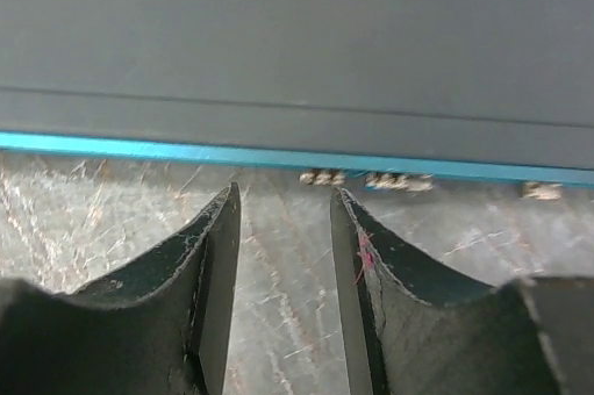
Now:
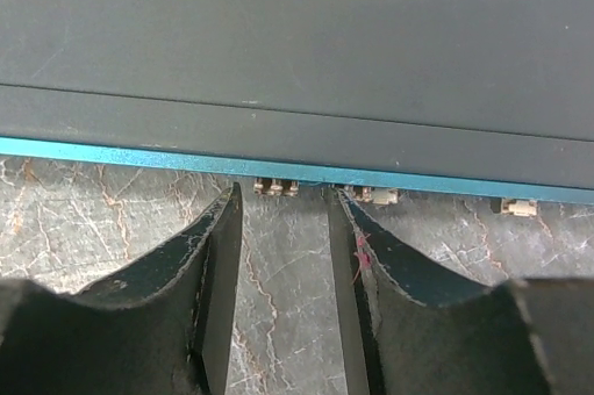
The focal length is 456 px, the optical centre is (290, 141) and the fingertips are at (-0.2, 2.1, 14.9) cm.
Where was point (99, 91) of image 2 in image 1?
[169, 97]
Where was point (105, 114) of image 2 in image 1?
[174, 116]
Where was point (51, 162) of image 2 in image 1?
[123, 161]
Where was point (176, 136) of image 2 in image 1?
[234, 132]
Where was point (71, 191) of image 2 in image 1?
[141, 186]
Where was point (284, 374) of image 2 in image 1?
[331, 347]
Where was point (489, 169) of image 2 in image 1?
[508, 154]
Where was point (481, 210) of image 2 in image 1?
[507, 196]
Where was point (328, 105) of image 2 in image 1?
[366, 103]
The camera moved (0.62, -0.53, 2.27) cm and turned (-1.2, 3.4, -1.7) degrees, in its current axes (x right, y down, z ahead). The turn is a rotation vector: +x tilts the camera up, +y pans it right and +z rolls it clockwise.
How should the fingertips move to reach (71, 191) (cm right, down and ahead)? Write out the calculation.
In image 1: (141, 186)
Lens distortion: small
Without the rotation = (141, 186) rotated by (1.2, -3.4, 1.7) degrees = (110, 172)
Shift in x = 110 - 71 = 39 px
Pixels from centre = 110 - 290 = -180 px
Depth = (focal length × move right - pixels from centre × move ahead) / shift = (456 × 0.62 - (-180) × 2.27) / 39 = (282.72 - (-408.6)) / 39 = 691.32 / 39 = 17.7 cm
Right of the camera = (x - centre x) × depth / focal length = (71 - 290) × 17.7 / 456 = -8.5 cm
Down from the camera = (y - centre y) × depth / focal length = (191 - 141) × 17.7 / 456 = 1.9 cm
From the fingertips = (right, down, depth) - fingertips = (-8.5, 1.9, 17.7) - (-0.2, 2.1, 14.9) = (-8.3, -0.2, 2.8) cm
Is that point where the fingertips would close? no
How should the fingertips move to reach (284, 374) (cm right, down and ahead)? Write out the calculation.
In image 1: (331, 347)
Lens distortion: small
Without the rotation = (331, 347) rotated by (1.2, -3.4, 1.7) degrees = (298, 336)
Shift in y = 336 - 374 = -38 px
Pixels from centre = 336 - 141 = 195 px
Depth = (focal length × move down - pixels from centre × move ahead) / shift = (456 × (-0.53) - 195 × 2.27) / (-38) = (-241.68 - 442.65) / (-38) = -684.33 / (-38) = 18.0 cm
Right of the camera = (x - centre x) × depth / focal length = (284 - 290) × 18.0 / 456 = -0.2 cm
Down from the camera = (y - centre y) × depth / focal length = (374 - 141) × 18.0 / 456 = 9.2 cm
From the fingertips = (right, down, depth) - fingertips = (-0.2, 9.2, 18.0) - (-0.2, 2.1, 14.9) = (0.0, 7.1, 3.1) cm
Is that point where the fingertips would close? no
